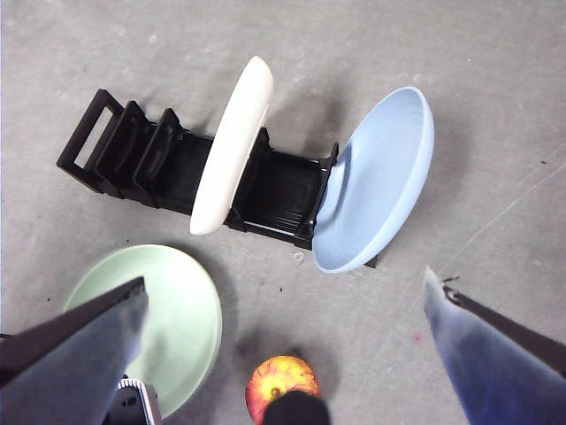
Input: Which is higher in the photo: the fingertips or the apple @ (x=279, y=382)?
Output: the fingertips
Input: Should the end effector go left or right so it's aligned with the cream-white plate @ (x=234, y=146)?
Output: left
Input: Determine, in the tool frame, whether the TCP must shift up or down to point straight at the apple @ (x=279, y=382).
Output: down
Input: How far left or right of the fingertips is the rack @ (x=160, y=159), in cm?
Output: left: 17.1 cm
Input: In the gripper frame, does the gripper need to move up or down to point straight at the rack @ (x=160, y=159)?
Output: down
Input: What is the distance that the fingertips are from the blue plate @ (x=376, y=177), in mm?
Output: approximately 317 mm
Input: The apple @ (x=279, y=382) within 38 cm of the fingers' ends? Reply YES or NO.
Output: YES
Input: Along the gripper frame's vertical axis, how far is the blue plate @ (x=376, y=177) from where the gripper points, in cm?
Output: down: 4.9 cm
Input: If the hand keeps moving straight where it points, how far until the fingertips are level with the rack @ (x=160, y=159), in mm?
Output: approximately 405 mm
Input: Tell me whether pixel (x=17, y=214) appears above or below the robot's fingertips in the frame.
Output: above
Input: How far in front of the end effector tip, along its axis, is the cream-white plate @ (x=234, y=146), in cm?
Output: approximately 22.2 cm
